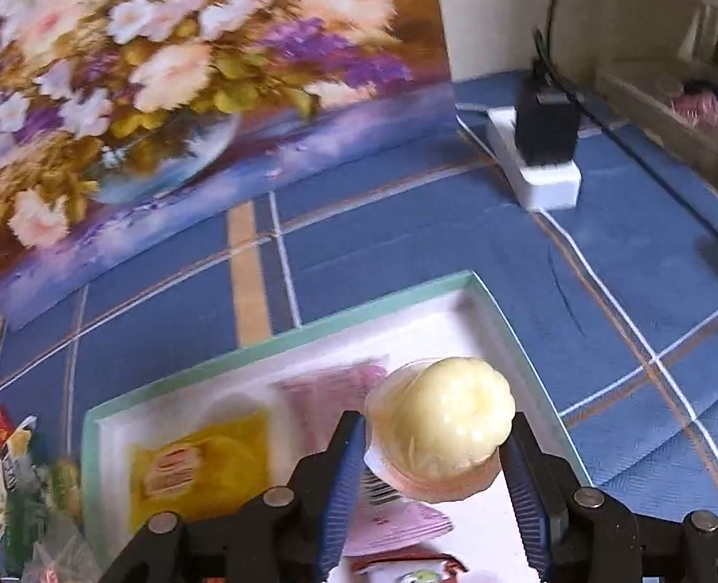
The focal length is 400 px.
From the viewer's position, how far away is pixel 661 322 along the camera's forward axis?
0.208 meters

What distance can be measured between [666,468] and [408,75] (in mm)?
367

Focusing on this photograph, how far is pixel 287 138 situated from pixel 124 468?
30.3 cm

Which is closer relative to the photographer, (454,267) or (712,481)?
(712,481)

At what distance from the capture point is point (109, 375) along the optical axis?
29.1 cm

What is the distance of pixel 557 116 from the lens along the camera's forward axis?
0.766 feet

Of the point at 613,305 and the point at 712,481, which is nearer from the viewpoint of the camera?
the point at 712,481

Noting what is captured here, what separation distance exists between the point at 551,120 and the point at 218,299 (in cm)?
28.2

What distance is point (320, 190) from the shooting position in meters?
0.358

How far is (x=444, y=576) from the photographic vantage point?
139 mm

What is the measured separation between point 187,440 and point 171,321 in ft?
0.464

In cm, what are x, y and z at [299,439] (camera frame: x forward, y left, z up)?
(22.1, 3.7, -8.5)

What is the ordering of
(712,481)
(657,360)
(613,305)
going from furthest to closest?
(613,305), (657,360), (712,481)

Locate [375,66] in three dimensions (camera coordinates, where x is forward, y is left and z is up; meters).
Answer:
(0.318, -0.008, 0.202)

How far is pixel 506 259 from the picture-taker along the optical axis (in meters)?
0.266

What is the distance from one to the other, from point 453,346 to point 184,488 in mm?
173

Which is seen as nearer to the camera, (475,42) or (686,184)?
(686,184)

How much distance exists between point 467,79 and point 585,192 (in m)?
0.249

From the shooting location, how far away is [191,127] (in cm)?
31.6

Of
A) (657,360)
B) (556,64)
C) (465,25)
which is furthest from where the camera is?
(556,64)

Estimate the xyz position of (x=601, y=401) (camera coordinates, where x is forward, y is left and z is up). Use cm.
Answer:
(19.1, -13.7, -6.3)

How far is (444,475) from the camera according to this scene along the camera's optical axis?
0.100 metres

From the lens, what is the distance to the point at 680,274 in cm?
22.3
